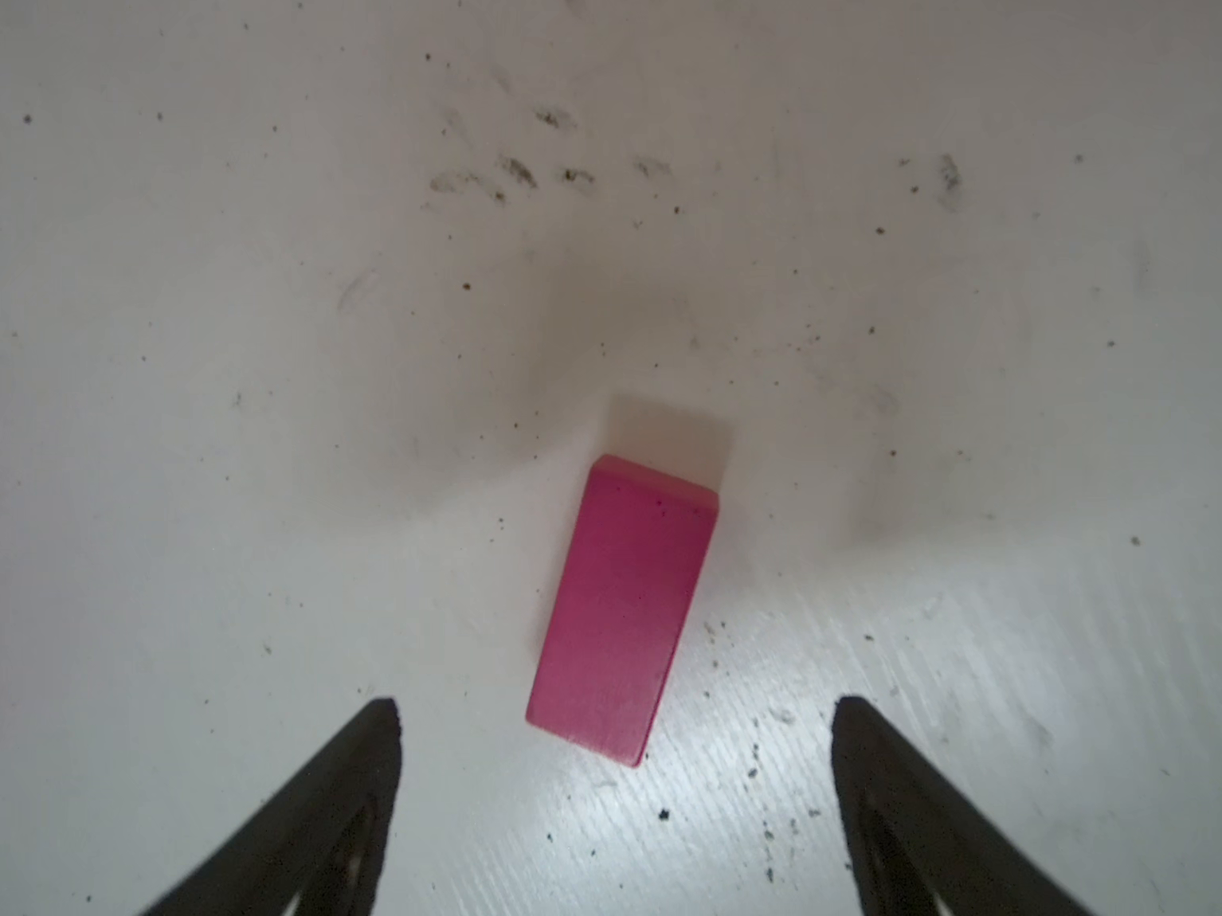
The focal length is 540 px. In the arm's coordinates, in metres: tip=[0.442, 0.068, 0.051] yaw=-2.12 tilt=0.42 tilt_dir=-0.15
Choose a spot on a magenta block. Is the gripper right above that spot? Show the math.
Magenta block: pixel (624, 610)
Spot straight below the gripper: (632, 662)
Offset right in the image ≈ -0.001 m
Offset up in the image ≈ 0.011 m
Image right, in the arm's axes = (cos(yaw), sin(yaw)) = (cos(-2.12), sin(-2.12)) = (-0.522, -0.853)
Image up, in the arm's axes = (-sin(yaw), cos(yaw)) = (0.853, -0.522)
Move = offset right * image right + offset up * image up = -0.001 * (-0.522, -0.853) + 0.011 * (0.853, -0.522) = (0.010, -0.005) m
New position = tip + move = (0.442, 0.068) + (0.010, -0.005) = (0.452, 0.063) m
Distance to move = sqrt(0.010^2 + (-0.005)^2) = 0.011 m
Lined up (within 0.02 m)? 0.011 < 0.02, so yes
